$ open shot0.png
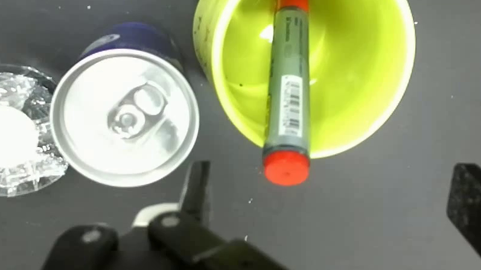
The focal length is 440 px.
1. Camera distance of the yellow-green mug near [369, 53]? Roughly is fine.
21 cm.
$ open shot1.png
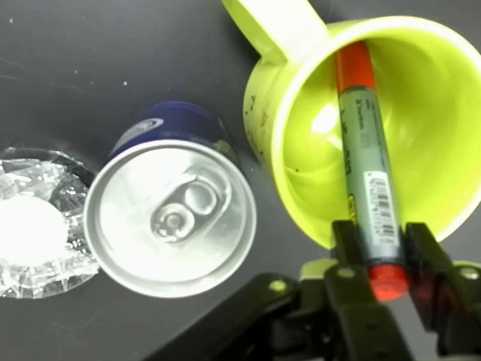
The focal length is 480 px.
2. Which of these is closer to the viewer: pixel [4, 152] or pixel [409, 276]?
Pixel [409, 276].
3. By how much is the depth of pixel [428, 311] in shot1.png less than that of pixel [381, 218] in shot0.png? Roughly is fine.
20 cm.
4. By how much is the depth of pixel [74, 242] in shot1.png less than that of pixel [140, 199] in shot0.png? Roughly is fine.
5 cm.
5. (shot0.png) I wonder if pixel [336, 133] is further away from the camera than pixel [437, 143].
No.
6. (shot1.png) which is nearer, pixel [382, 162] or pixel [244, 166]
Pixel [382, 162].
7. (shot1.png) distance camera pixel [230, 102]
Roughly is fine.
25 cm.
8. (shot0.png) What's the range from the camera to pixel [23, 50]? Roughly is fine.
25 cm.
